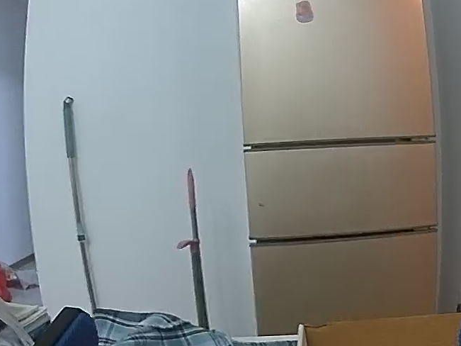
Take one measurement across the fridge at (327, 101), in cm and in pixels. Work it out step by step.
Actual size ≈ 51.5 cm
Edges: (242, 106), (431, 96)
Apparent size = √((431 - 242)² + (106 - 96)²) = 189 px
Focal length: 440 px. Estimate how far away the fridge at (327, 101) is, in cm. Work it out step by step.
Depth = focal length · actual size / apparent size = 440 · 51.5 / 189 = 119.9 cm
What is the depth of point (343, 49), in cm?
110.9
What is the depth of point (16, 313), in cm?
44.8
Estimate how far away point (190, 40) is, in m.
1.584
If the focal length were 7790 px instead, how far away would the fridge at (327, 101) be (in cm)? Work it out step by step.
Depth = focal length · actual size / apparent size = 7790 · 51.5 / 189 = 2122.7 cm
